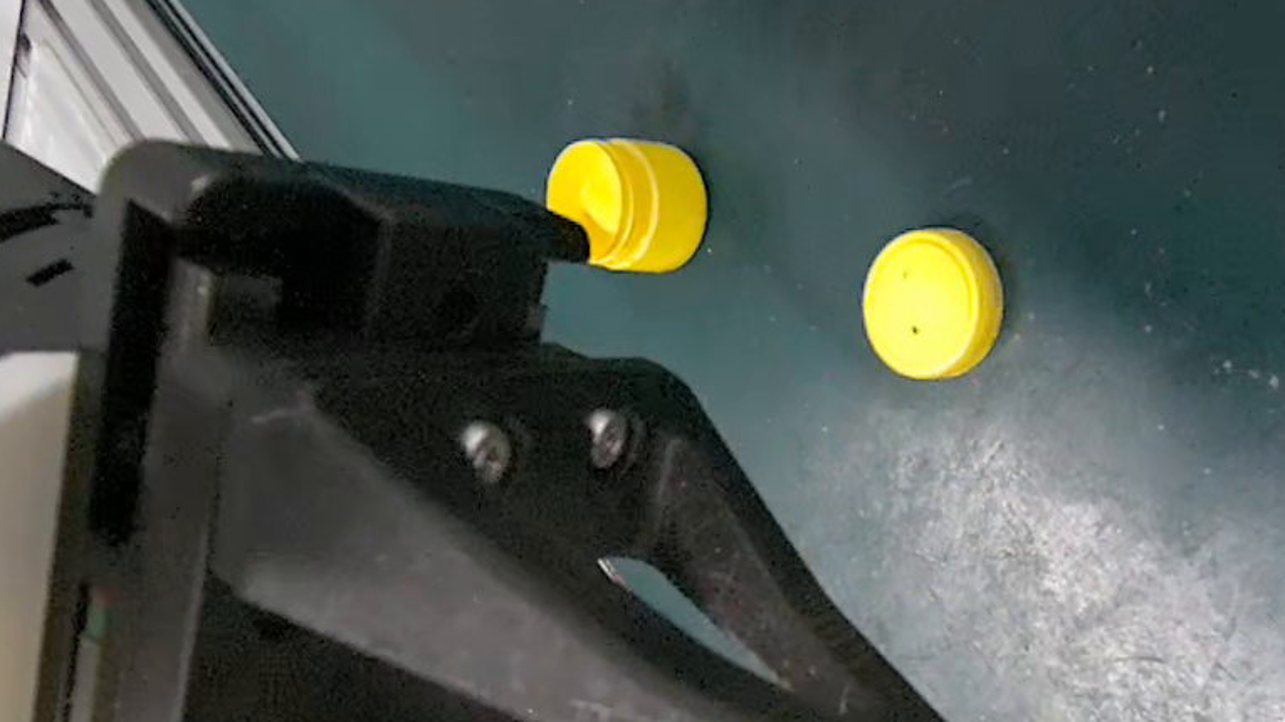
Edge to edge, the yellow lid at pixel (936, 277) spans 33 millimetres.
